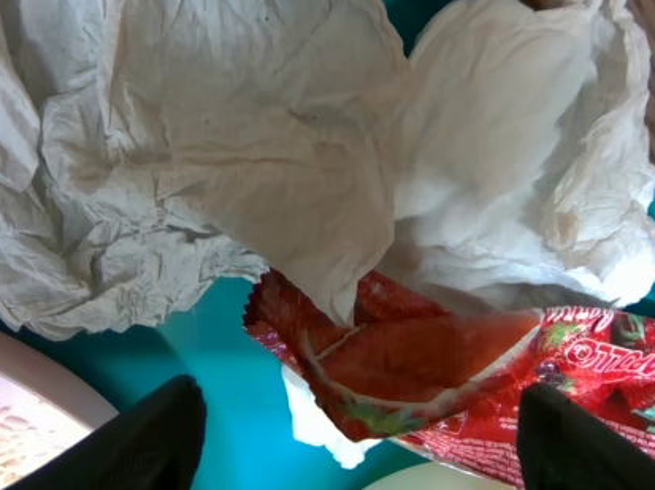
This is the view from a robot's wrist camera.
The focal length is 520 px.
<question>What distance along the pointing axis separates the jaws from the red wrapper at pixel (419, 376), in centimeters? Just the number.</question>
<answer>1.4</answer>
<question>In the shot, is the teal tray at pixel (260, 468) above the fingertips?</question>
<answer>no</answer>
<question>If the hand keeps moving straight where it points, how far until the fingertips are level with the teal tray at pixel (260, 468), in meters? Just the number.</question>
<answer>0.042</answer>
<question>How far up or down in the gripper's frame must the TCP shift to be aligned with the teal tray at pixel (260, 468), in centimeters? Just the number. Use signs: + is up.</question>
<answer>-7.1</answer>
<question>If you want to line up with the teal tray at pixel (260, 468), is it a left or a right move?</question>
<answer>left</answer>
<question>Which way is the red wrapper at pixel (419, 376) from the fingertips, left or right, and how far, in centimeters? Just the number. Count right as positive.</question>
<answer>1.3</answer>
